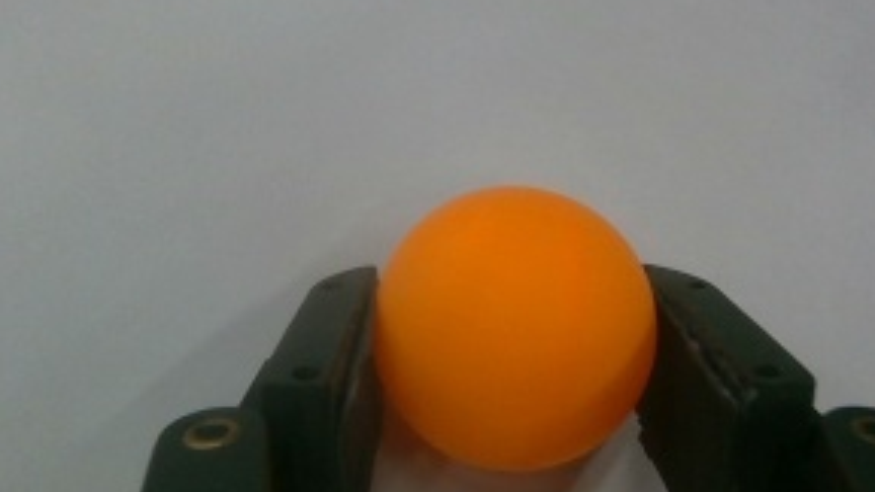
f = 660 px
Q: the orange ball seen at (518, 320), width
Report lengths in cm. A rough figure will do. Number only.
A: 3
